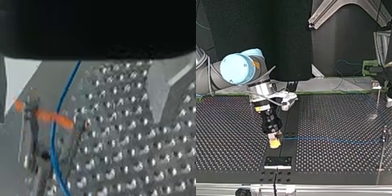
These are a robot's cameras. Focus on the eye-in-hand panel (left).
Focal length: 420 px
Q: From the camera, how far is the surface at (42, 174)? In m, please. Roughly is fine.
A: 0.26 meters
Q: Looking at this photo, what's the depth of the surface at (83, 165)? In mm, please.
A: 385 millimeters
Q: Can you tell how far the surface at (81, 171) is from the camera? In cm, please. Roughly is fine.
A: 38 centimeters
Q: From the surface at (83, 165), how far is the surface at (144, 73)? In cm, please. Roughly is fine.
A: 14 centimeters
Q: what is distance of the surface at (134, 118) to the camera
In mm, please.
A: 429 millimeters
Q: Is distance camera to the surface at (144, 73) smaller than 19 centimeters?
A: no
